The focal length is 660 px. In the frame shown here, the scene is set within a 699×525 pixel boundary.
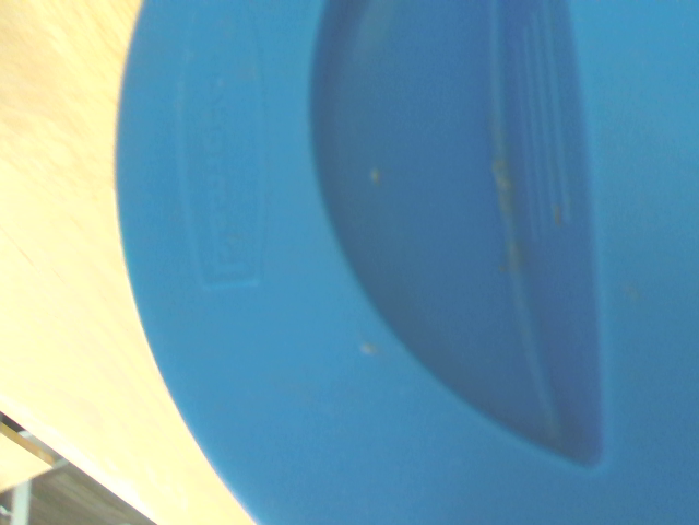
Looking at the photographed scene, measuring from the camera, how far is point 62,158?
0.31 meters

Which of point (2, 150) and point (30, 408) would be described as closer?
point (2, 150)

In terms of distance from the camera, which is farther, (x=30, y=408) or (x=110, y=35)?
(x=30, y=408)

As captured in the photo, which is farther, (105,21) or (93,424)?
(93,424)

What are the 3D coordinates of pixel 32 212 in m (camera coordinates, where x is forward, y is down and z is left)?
(0.328, -0.021, 0.156)

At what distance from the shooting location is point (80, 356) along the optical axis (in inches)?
16.23

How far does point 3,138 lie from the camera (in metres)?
0.30

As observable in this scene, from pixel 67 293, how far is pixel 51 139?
0.10 m

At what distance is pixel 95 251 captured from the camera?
357 mm

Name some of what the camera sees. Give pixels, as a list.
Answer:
- blue lid [382, 273]

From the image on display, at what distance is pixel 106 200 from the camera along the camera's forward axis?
0.34m

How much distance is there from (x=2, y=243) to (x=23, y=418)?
158 mm

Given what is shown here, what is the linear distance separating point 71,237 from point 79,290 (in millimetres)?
40

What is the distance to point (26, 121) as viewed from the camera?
0.964ft

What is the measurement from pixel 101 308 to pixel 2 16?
0.18 m

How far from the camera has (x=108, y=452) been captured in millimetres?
488

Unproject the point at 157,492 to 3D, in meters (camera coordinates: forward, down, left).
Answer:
(0.542, 0.191, 0.156)

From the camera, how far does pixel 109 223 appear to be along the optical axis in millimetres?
346
